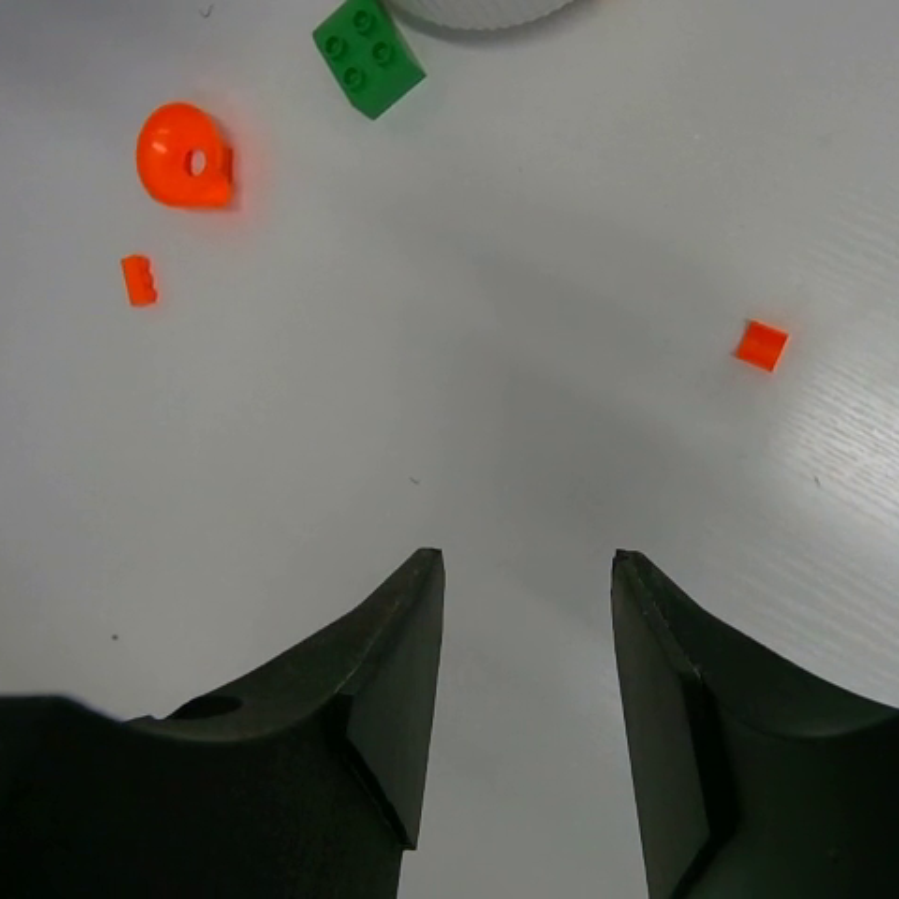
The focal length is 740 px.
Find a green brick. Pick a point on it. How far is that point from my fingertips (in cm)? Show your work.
Where the fingertips would meet: pixel (526, 566), depth ≈ 14.9 cm
Green brick: pixel (373, 66), depth ≈ 30.9 cm
Ahead = object depth − fingertip depth = 30.9 − 14.9 = 16.0 cm
Right of the fingertips ≈ -6.8 cm
Down from the fingertips ≈ -18.7 cm
Distance = √(ahead² + right² + down²) = √(16.0² + (-6.8)² + (-18.7)²) = 25.5 cm
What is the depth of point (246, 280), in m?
0.356
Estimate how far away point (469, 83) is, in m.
0.315
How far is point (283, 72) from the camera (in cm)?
34.0
